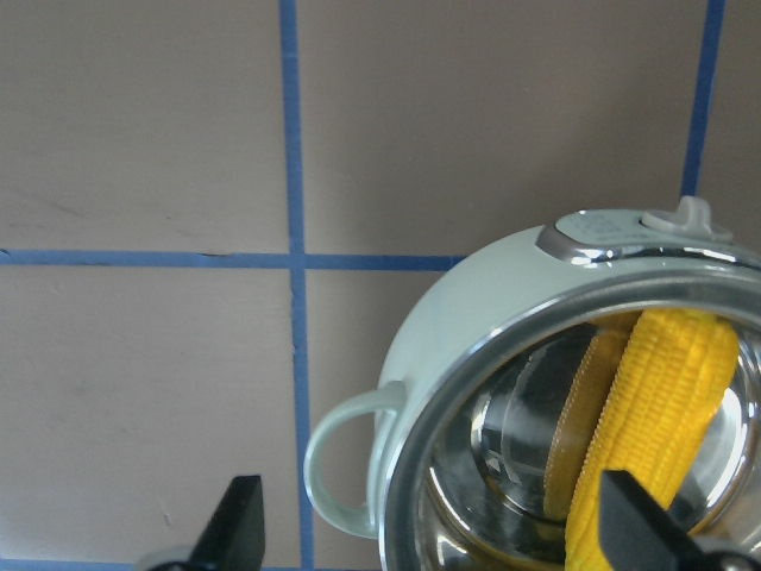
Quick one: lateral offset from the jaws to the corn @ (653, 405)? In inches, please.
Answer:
4.6 to the right
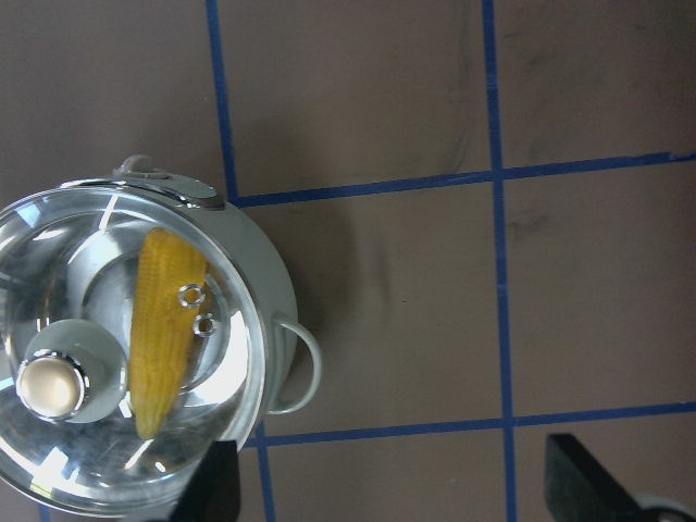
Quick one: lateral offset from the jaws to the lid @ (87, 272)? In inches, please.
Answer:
9.3 to the left
